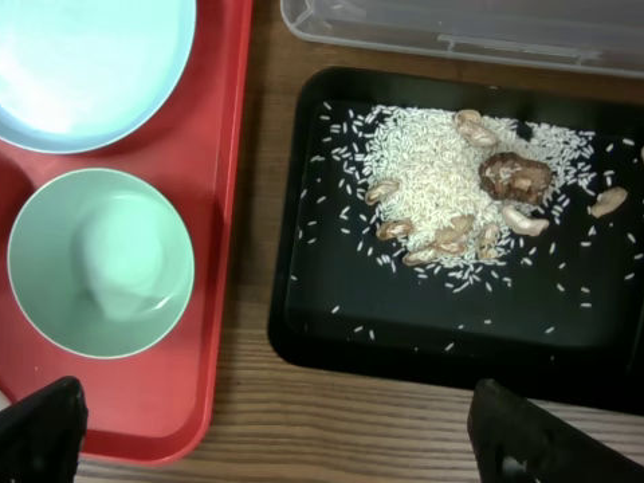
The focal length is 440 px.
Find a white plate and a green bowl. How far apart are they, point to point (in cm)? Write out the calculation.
White plate: at (58, 69), depth ≈ 30.3 cm
Green bowl: at (99, 242), depth ≈ 31.3 cm
Difference in the image plane ≈ 12.4 cm
Depth difference = 31.3 − 30.3 = 1.0 cm
Distance = √(difference in the image plane² + depth difference²) = √(12.4² + 1.0²) = 12.4 cm
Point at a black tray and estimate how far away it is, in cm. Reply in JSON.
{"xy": [619, 361], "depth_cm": 30.1}
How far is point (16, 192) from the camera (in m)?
0.316
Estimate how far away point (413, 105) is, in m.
0.291
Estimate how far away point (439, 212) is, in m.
0.293
